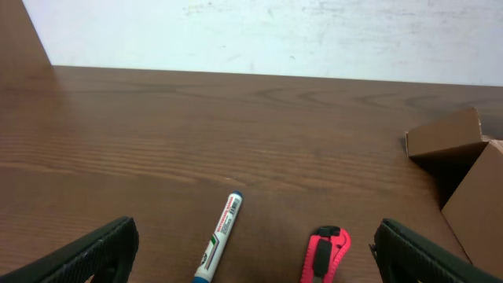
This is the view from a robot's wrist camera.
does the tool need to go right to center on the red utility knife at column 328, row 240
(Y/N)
Y.

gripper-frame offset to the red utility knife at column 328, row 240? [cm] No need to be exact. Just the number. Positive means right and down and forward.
(7, 12, 11)

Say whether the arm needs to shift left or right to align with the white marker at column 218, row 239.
left

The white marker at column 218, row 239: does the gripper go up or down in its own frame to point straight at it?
down

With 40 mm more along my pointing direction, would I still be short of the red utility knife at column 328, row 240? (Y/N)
Y.

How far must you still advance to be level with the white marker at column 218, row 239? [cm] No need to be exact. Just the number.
10

